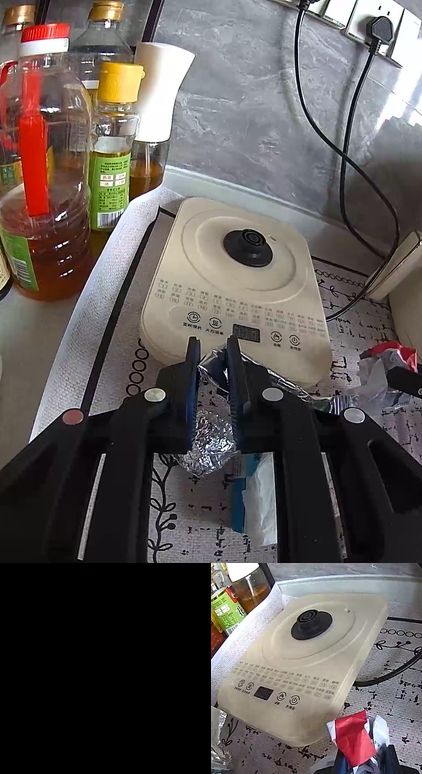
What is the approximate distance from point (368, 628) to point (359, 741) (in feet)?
0.523

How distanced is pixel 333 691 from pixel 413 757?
9.0 centimetres

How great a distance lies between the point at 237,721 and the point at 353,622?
188 millimetres

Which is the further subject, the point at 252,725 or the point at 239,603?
the point at 239,603

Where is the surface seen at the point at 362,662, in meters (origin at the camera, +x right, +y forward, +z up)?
(0.047, 0.214, 0.006)

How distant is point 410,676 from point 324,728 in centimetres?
10.5

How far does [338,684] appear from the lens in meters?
0.192

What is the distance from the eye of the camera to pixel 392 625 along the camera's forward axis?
26.5 centimetres

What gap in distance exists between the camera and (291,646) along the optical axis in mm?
260

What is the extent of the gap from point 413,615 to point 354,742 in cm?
22.5

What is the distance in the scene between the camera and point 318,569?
315 mm

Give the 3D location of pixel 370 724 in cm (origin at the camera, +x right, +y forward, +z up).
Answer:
(3.0, 11.3, -3.2)

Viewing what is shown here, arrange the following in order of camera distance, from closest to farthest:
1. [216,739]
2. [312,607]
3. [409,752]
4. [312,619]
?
[409,752], [216,739], [312,619], [312,607]

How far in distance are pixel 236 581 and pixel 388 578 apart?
235mm

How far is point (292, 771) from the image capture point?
7.12 inches

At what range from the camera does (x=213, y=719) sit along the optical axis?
196mm

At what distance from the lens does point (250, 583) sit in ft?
1.050

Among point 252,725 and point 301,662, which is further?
point 301,662

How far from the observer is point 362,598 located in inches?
11.00

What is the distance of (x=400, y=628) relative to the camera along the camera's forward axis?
0.841 ft

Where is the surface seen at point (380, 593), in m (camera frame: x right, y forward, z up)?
(0.085, 0.276, 0.109)

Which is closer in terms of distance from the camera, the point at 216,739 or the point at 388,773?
the point at 388,773

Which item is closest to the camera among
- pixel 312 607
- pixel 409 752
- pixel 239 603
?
pixel 409 752
